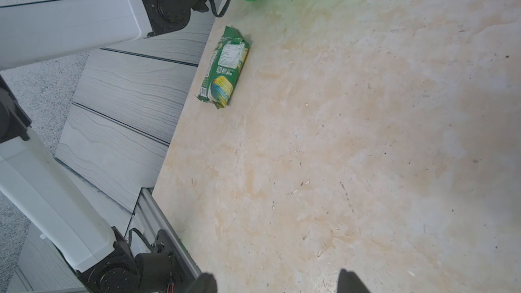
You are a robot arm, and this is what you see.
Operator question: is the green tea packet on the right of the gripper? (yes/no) no
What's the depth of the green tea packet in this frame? 48.0 cm
